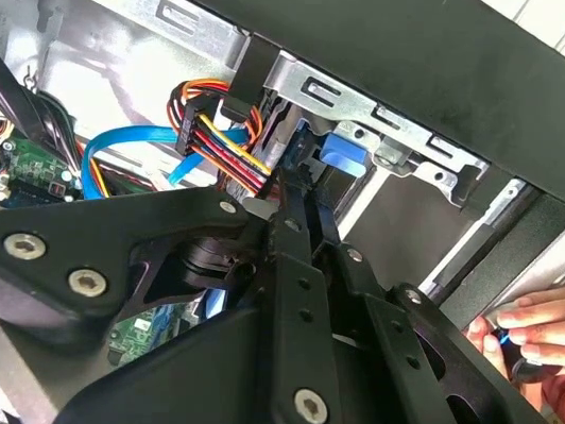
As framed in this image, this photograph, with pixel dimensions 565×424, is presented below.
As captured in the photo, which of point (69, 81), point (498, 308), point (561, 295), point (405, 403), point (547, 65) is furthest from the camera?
point (498, 308)

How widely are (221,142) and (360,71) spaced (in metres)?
0.057

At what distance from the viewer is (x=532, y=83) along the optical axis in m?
0.129

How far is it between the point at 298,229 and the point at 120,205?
5.2 cm

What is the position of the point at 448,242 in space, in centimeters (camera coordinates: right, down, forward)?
(6.8, 1.3, 17.3)

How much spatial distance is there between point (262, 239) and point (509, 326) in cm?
36.5

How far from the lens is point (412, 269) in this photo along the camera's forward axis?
216 mm

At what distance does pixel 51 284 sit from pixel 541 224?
15.8 cm

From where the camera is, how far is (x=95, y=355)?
0.223 feet

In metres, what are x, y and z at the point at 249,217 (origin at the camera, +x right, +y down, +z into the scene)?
(-0.009, 0.002, 0.117)

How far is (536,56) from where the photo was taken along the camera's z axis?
12.6 centimetres

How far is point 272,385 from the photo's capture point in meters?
0.063

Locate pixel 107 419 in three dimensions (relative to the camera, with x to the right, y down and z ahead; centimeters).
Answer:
(-2.3, 2.7, 5.4)

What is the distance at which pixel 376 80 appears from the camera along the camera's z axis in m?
0.127

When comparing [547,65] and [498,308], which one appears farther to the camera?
[498,308]

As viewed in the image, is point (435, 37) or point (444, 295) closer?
point (435, 37)

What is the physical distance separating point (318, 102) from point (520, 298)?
359 mm

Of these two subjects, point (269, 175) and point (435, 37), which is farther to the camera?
point (269, 175)

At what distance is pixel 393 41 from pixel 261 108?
92 millimetres

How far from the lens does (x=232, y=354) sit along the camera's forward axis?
73mm

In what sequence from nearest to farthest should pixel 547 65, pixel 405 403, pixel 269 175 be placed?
pixel 405 403
pixel 547 65
pixel 269 175

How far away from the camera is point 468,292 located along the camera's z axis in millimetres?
169

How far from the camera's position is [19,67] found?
22.3 centimetres
